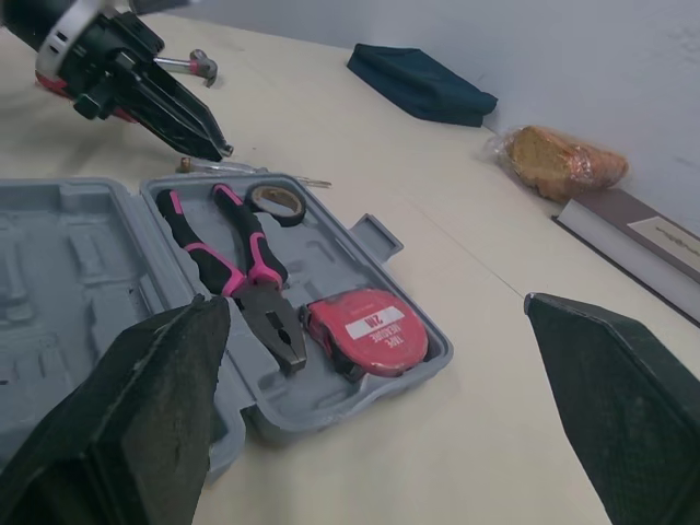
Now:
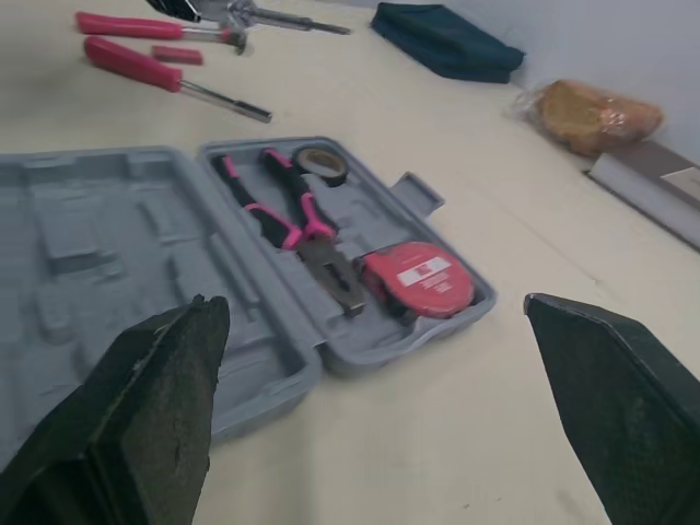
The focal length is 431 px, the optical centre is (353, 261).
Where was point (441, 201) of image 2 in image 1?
[399, 246]
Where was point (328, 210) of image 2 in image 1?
[278, 252]
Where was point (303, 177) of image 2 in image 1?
[256, 216]
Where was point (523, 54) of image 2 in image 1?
[496, 99]
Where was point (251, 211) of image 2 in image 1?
[191, 252]
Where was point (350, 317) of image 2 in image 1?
[291, 373]
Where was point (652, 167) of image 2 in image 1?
[618, 215]
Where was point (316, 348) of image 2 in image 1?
[243, 412]
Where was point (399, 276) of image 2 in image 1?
[348, 327]
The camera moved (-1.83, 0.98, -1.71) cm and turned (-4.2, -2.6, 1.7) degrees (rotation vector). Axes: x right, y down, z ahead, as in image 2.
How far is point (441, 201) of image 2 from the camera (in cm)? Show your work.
Same point in image 1: (399, 246)
Lens distortion: small
Without the rotation = (399, 246) rotated by (4.2, 2.6, -1.7) degrees = (418, 212)
Disparity in x = 418 − 441 = -23 px
Pixels from centre = 418 − 353 = 65 px
Depth = (focal length × move right − pixels from centre × move ahead) ÷ disparity = (431 × (-1.83) − 65 × (-1.71)) ÷ (-23) = (-788.73 − (-111.15)) ÷ (-23) = -677.58 ÷ (-23) = 29.5 cm
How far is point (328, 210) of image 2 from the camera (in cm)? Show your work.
Same point in image 1: (278, 252)
Lens distortion: small
Without the rotation = (278, 252) rotated by (4.2, 2.6, -1.7) degrees = (297, 222)
Disparity in x = 297 − 328 = -31 px
Pixels from centre = 297 − 353 = -56 px
Depth = (focal length × move right − pixels from centre × move ahead) ÷ disparity = (431 × (-1.83) − (-56) × (-1.71)) ÷ (-31) = (-788.73 − 95.76) ÷ (-31) = -884.49 ÷ (-31) = 28.5 cm
